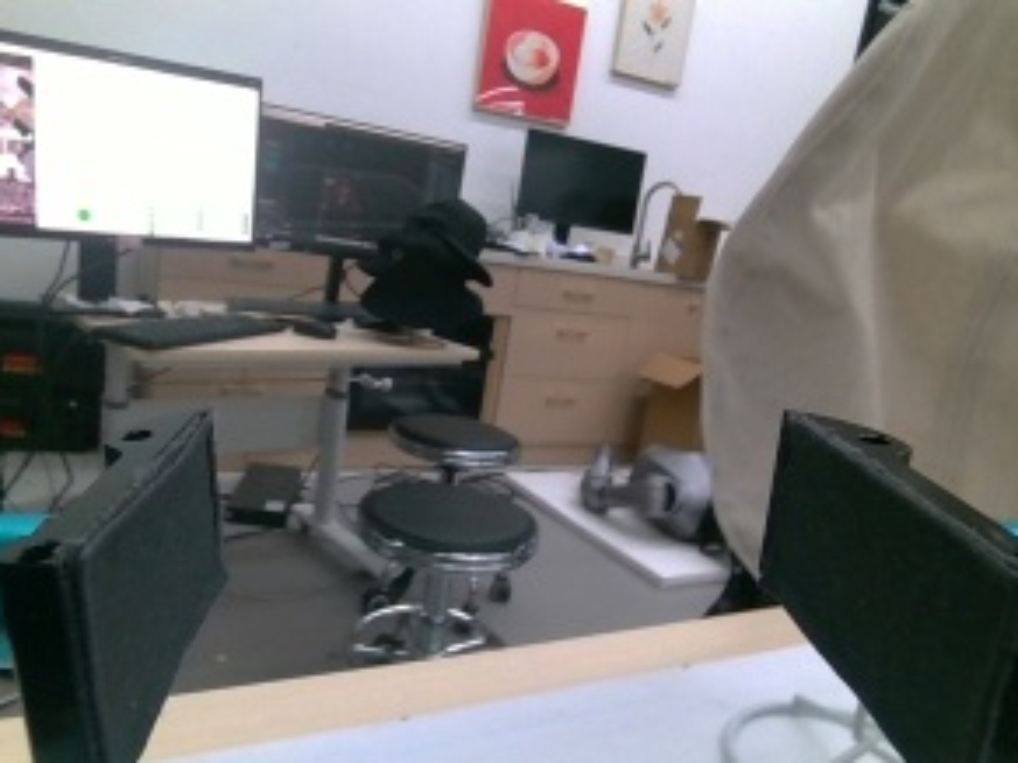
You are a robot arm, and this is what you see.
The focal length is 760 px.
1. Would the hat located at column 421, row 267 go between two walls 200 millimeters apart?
No.
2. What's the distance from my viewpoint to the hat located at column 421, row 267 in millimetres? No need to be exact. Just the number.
1620
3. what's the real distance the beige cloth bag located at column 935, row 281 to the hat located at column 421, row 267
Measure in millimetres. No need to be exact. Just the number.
1415
